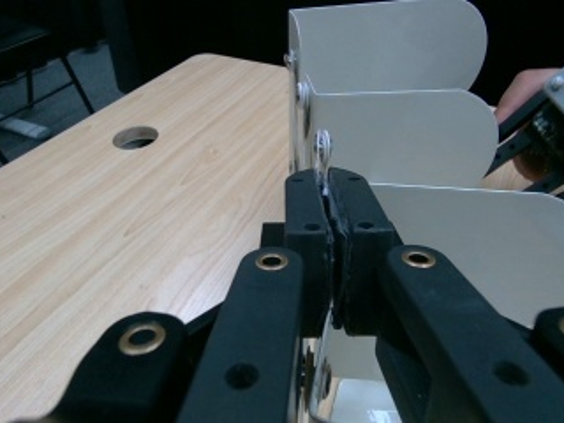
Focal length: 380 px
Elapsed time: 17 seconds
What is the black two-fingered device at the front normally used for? Gripping and holding things
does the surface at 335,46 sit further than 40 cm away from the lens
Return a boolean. False
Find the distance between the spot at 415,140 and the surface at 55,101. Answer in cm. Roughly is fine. Close to 212 cm.
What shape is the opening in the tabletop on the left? The opening is round.
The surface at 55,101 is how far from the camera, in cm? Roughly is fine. The camera is 188 cm from the surface at 55,101.
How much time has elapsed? 17 seconds
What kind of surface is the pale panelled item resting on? A light wood-grain tabletop
